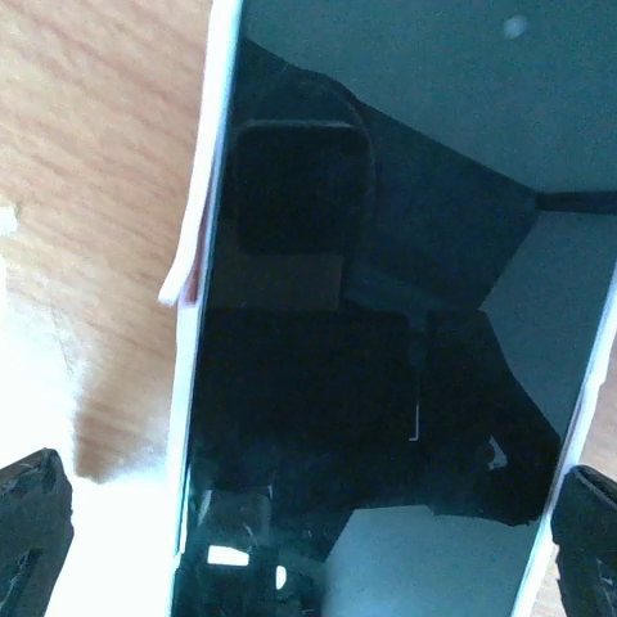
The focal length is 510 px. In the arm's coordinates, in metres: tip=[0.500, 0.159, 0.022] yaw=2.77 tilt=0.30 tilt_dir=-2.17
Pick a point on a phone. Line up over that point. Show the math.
Phone: at (427, 176)
Going straight down, the gripper lands at: (315, 472)
Gap right in the image ≈ 0.019 m
Gap up in the image ≈ 0.056 m
Image right, in the arm's axes = (cos(yaw), sin(yaw)) = (cos(2.77), sin(2.77)) = (-0.932, 0.363)
Image up, in the arm's axes = (-sin(yaw), cos(yaw)) = (-0.363, -0.932)
Move = gap right × image right + gap up × image up = 0.019 × (-0.932, 0.363) + 0.056 × (-0.363, -0.932) = (-0.038, -0.045) m
New position = tip + move = (0.500, 0.159) + (-0.038, -0.045) = (0.462, 0.114) m
Distance to move = √((-0.038)² + (-0.045)²) = 0.059 m
Already lined up (within 0.02 m)? 0.059 ≥ 0.02, so no
